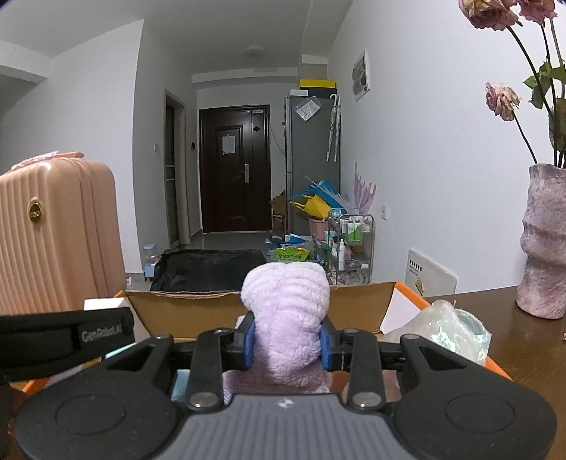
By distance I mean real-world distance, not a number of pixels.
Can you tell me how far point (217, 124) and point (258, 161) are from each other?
972 millimetres

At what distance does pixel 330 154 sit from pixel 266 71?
224.9 centimetres

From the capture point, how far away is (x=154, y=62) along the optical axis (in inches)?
95.80

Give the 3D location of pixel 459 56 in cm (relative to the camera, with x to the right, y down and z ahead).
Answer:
(64.4, -66.3, 72.2)

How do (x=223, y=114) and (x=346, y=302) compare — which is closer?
(x=346, y=302)

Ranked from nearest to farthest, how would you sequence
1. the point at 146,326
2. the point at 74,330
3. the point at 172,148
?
1. the point at 74,330
2. the point at 146,326
3. the point at 172,148

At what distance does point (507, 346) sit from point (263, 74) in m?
4.600

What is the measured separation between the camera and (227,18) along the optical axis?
2.303 m

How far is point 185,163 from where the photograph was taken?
3.751m

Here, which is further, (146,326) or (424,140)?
(424,140)

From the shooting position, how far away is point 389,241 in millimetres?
1594

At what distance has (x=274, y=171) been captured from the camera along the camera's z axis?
4563 mm

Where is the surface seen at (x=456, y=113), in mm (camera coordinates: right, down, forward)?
(649, -457, 839)

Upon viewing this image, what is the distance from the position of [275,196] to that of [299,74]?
6.733 ft

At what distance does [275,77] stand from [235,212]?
2369mm

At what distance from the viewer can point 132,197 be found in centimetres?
233.1

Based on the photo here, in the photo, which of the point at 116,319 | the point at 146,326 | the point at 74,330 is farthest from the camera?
the point at 146,326

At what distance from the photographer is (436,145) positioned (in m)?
1.015

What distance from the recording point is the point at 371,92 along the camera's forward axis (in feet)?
5.658

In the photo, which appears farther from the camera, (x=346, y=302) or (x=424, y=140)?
(x=424, y=140)

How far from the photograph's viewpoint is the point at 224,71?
391.6cm

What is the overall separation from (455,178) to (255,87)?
410.6cm

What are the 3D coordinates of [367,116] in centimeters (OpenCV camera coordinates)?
(61.3, -84.2, 186.0)
